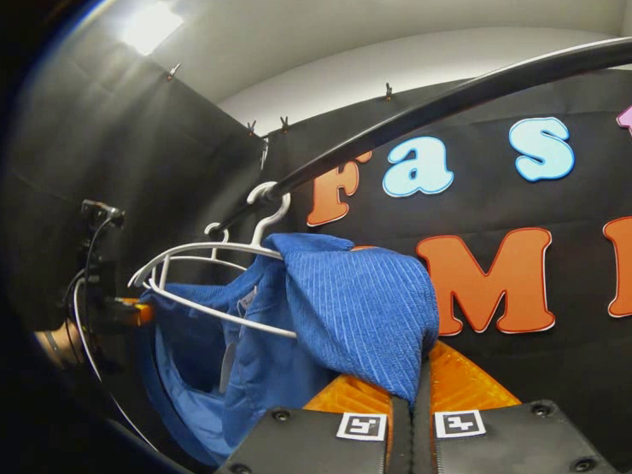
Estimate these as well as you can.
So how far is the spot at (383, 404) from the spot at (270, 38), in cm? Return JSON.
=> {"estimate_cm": 234.1}
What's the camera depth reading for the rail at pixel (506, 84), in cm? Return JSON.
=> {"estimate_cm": 10.2}
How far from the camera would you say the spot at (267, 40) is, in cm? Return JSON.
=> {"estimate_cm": 158.5}
